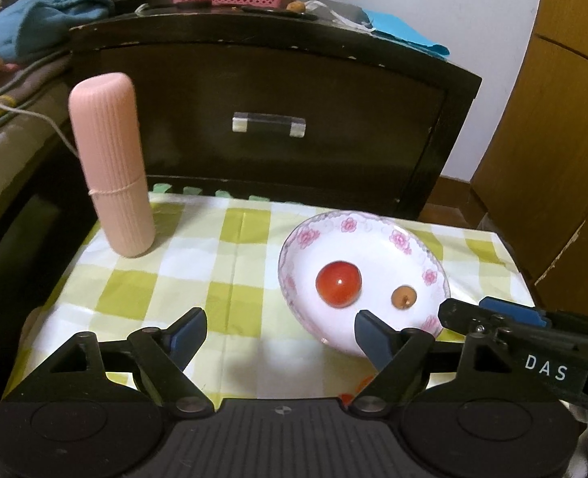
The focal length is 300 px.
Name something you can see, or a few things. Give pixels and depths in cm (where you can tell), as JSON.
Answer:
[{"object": "wooden wardrobe", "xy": [547, 154]}, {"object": "red tomato", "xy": [338, 283], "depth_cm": 27.0}, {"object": "dark drawer cabinet", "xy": [267, 125], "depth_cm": 35.8}, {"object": "small brown round fruit", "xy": [403, 296], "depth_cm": 28.9}, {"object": "pink ribbed cylinder", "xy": [111, 166], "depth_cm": 21.9}]

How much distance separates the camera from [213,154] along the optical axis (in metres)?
0.400

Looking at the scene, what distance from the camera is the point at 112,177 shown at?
22.7 cm

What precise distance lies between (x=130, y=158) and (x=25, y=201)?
7.37 inches

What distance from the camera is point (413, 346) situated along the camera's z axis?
90mm

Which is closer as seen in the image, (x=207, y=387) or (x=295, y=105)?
(x=207, y=387)

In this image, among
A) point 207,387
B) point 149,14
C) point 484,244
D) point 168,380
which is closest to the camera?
point 168,380

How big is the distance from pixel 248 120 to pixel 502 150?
2.746ft

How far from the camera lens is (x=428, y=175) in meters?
0.440

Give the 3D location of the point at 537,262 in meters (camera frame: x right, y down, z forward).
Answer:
(0.654, 0.057, 0.617)

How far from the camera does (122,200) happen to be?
9.68 inches

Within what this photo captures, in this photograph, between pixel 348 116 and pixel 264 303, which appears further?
pixel 348 116

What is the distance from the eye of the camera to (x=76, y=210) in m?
0.349

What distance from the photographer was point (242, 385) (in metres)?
0.231

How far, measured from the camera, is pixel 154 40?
27.3 centimetres

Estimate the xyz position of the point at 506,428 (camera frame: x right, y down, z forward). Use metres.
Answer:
(0.045, 0.039, 0.042)

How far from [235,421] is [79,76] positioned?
0.438 metres

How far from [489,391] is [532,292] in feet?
2.729
